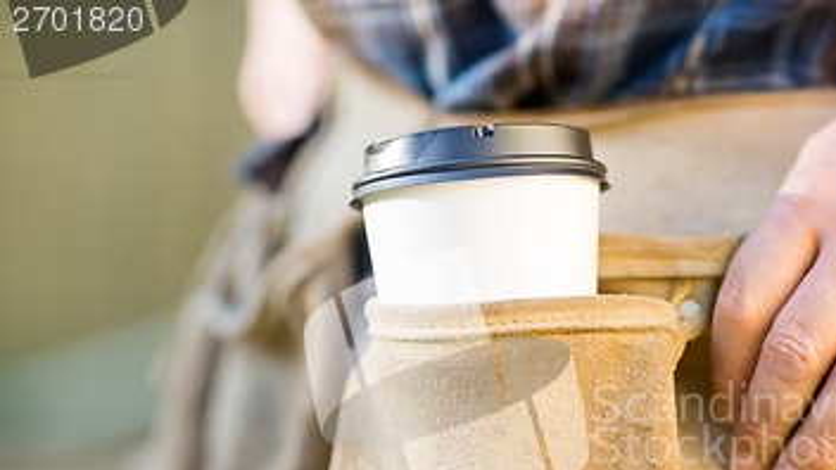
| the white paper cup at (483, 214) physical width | 83 millimetres |
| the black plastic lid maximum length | 80 millimetres |
